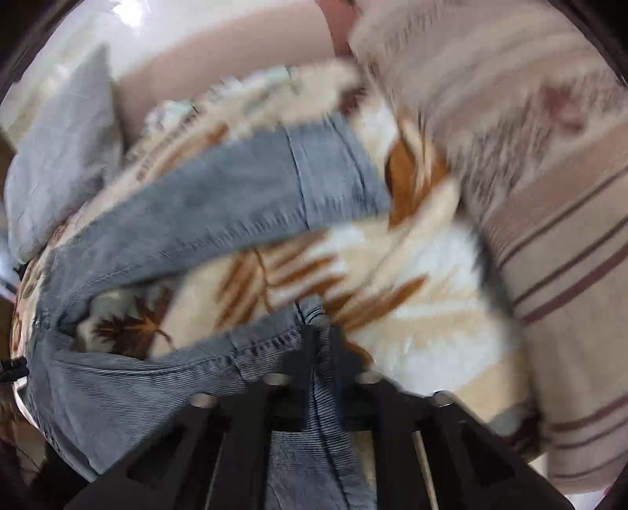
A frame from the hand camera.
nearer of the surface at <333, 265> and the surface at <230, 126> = surface at <333, 265>
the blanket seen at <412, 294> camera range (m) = 0.132
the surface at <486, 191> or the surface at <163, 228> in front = surface at <486, 191>
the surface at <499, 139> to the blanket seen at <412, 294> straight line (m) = 0.128
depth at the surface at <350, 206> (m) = 0.175
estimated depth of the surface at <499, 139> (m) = 0.114
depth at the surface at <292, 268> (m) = 0.161
